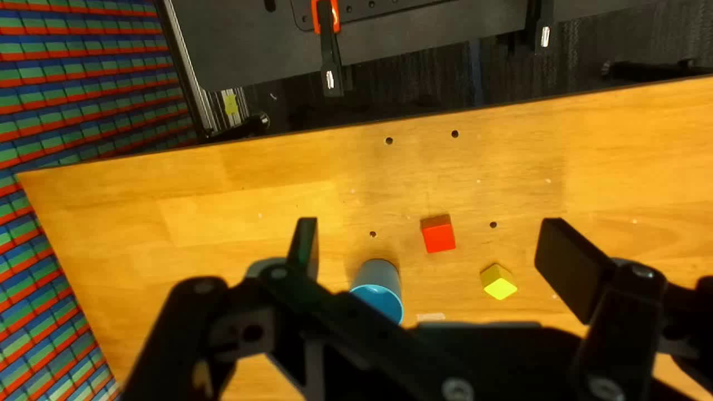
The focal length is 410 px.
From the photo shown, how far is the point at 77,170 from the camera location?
0.605m

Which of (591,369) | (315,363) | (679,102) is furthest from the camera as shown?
(679,102)

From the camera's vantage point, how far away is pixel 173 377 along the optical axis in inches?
3.08

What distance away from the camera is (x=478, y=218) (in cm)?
53.1

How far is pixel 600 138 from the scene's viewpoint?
477 mm

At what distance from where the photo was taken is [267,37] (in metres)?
0.496

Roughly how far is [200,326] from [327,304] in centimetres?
2.9

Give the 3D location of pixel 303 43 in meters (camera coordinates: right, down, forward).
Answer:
(-0.065, -0.191, 0.492)

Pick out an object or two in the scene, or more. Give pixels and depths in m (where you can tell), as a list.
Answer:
- cup (381, 286)
- yellow block (499, 282): 0.532 m

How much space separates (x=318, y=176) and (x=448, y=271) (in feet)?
0.725

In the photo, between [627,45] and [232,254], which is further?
[627,45]

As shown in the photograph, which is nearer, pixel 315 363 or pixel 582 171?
pixel 315 363

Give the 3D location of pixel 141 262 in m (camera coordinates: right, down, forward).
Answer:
(-0.341, 0.096, 0.644)

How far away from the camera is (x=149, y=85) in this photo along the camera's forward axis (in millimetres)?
933

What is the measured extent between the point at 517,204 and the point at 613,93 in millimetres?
162

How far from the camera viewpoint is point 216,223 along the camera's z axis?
1.950 ft

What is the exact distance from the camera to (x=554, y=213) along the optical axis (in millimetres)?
516

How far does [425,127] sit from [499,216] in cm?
15.1
